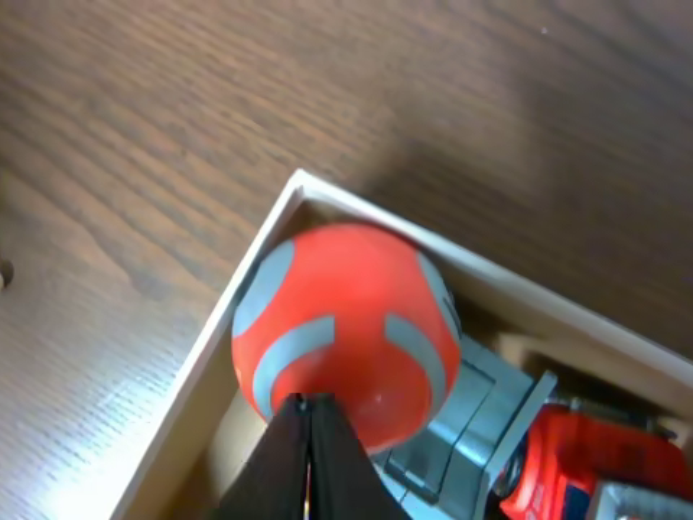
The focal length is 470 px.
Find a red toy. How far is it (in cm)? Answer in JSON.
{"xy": [586, 449], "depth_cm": 15.8}
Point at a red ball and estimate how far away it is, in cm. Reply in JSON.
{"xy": [345, 327], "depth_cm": 10.1}
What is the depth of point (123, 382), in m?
0.219
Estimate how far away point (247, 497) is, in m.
0.059
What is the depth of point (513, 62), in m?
0.225
